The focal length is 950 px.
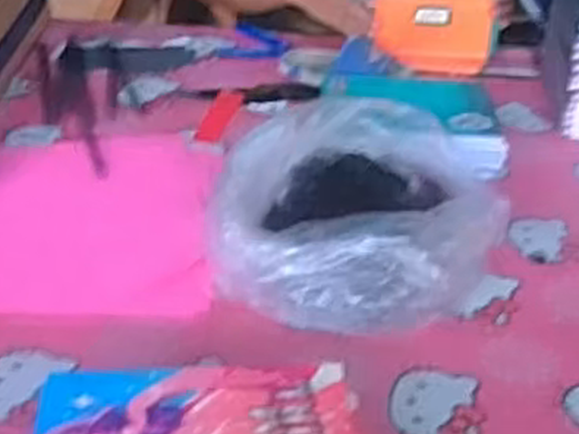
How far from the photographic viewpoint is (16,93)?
1.168m

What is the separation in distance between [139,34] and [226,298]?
631 millimetres

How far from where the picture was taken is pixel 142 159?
1050 millimetres

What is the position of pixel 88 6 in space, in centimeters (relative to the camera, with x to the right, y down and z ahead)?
(-57.5, -60.5, 277.0)

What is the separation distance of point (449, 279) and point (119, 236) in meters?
0.327

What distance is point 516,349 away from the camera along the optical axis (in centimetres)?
80.3

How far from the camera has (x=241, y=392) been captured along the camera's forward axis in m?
0.644

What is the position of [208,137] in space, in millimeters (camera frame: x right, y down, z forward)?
(-92, -93, 1107)

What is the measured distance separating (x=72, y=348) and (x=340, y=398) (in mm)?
260

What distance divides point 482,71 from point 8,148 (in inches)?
25.12

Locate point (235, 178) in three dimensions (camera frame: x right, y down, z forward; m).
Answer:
(-0.047, -0.034, 0.844)

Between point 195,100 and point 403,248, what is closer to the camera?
point 403,248

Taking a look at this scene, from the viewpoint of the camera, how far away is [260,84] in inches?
48.47

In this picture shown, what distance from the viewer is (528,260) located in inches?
36.21

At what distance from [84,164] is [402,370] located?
0.440 metres

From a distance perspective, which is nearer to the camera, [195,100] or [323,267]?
[323,267]

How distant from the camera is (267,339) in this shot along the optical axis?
0.814 metres

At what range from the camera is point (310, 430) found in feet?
2.028

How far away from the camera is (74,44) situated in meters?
1.306

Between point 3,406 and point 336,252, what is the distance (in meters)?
0.279
